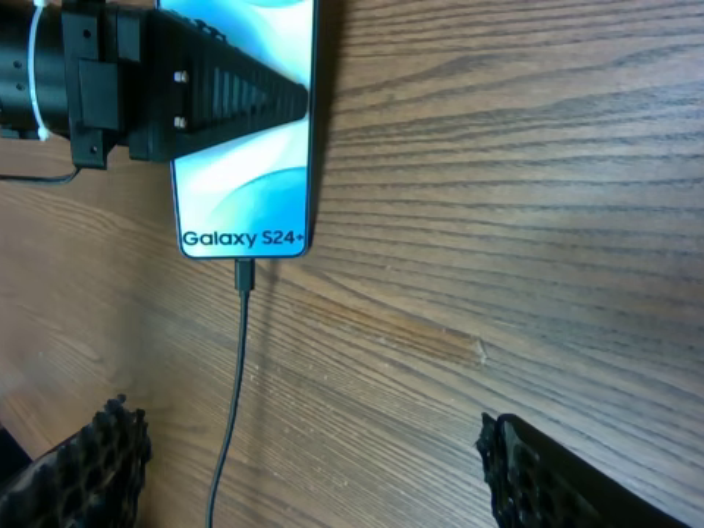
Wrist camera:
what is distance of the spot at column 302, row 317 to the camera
approximately 12.0 in
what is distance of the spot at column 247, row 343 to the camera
approximately 13.5 in
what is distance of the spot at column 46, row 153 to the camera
approximately 19.9 in
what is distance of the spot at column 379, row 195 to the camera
approximately 10.1 in
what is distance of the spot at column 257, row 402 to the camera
approximately 13.6 in
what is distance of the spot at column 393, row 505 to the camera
approximately 11.1 in
